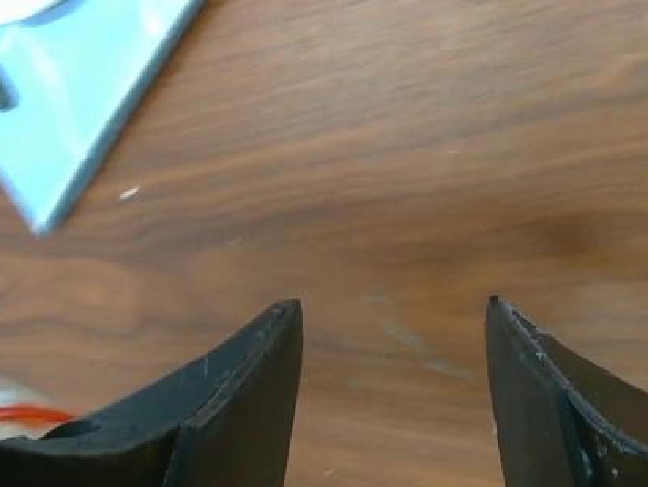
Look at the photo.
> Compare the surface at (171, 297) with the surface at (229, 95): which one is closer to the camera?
The surface at (229, 95).
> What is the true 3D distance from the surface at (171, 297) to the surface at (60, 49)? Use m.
0.130 metres.
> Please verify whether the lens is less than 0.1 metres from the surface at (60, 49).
No.
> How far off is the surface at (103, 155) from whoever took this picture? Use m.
0.318 metres.
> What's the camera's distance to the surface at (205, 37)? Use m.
0.264 metres.
